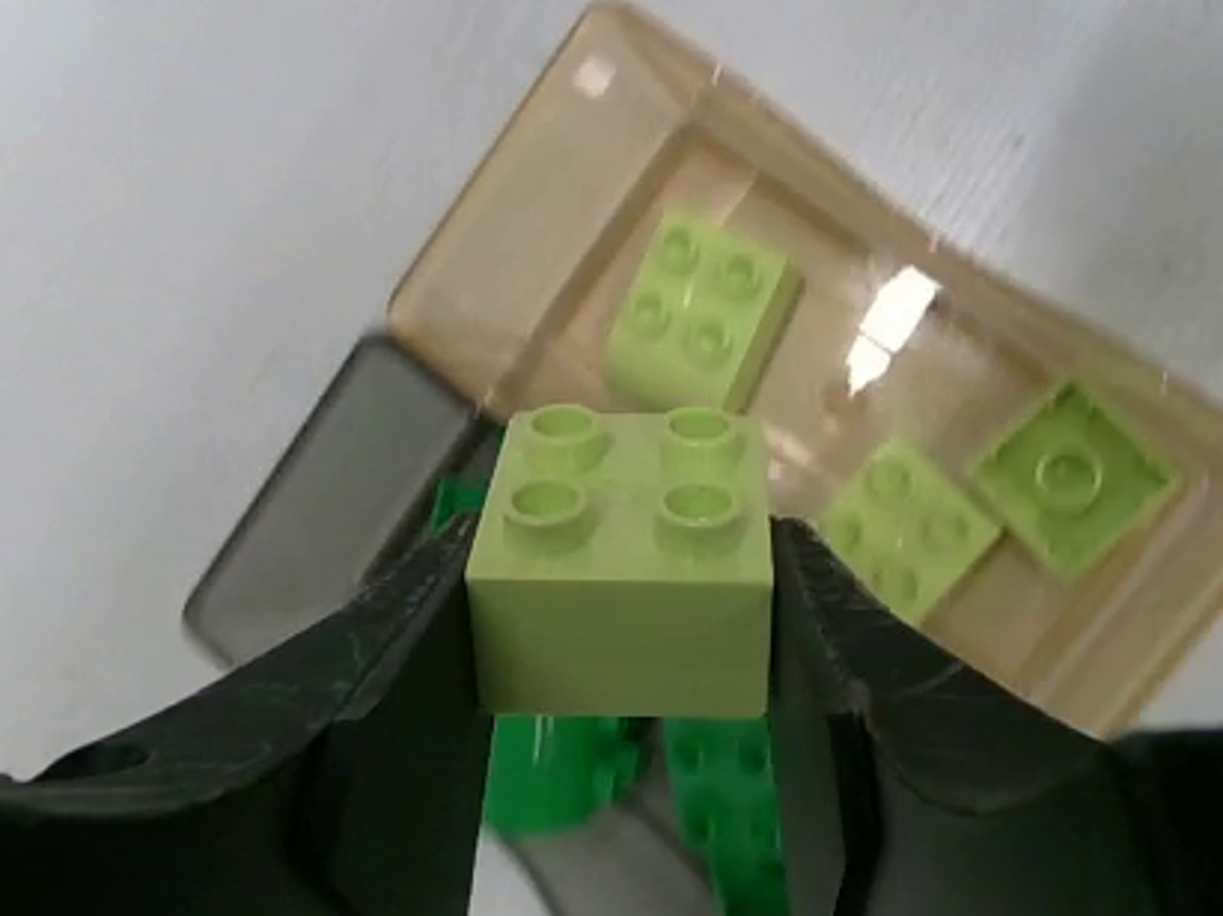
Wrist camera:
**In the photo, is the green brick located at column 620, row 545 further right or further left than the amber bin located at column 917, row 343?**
Left.

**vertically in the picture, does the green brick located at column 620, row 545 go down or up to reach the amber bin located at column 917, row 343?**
Up.

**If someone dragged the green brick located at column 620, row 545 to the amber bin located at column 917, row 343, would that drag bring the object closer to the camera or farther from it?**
Farther.

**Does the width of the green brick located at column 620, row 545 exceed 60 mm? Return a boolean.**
False

